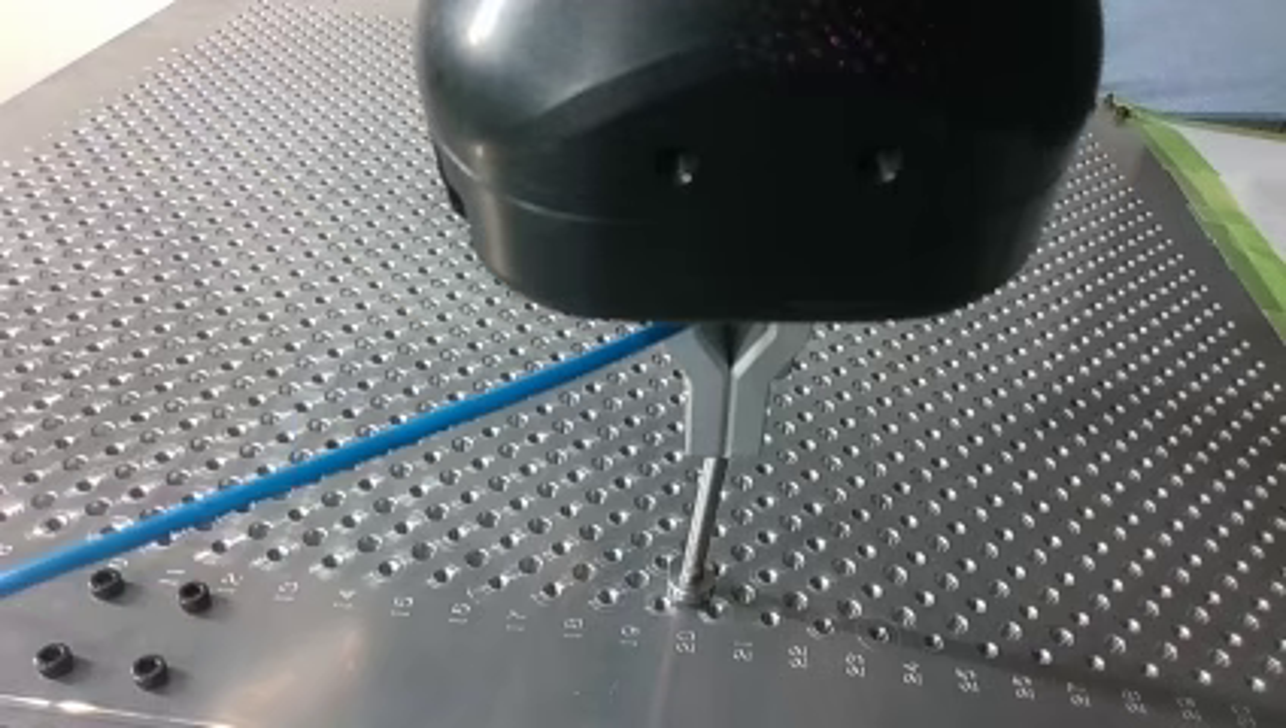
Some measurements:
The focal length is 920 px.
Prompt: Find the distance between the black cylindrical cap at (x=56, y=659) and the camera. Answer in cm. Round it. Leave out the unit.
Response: 29

